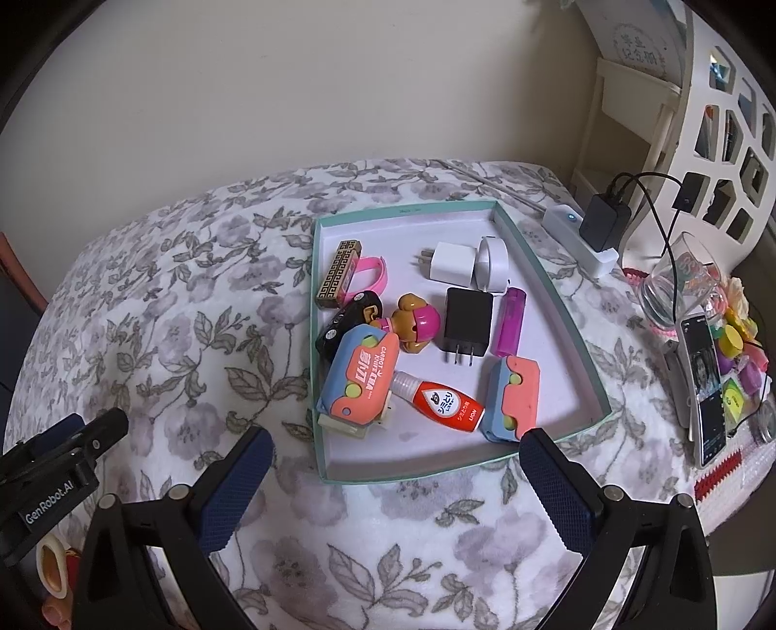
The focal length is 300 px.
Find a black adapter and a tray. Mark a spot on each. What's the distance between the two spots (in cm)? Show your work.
Black adapter: at (470, 309), depth ≈ 24.6 cm
Tray: at (413, 447), depth ≈ 21.6 cm
Gap in the image plane ≈ 11.8 cm
Depth gap = 24.6 - 21.6 = 3.0 cm
Distance = √(gap in the image plane² + depth gap²) = √(11.8² + 3.0²) = 12.2 cm
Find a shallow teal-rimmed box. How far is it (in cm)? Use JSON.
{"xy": [440, 206], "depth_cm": 34.2}
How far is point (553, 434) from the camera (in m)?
0.211
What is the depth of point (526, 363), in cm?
22.4
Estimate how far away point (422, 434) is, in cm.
22.0
